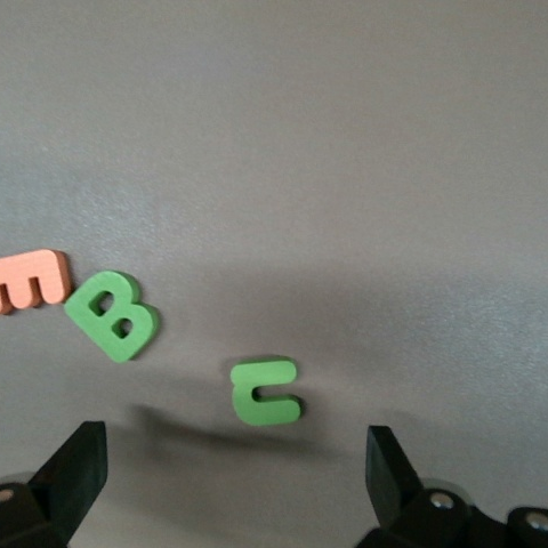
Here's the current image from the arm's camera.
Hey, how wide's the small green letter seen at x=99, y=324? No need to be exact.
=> About 32 mm.
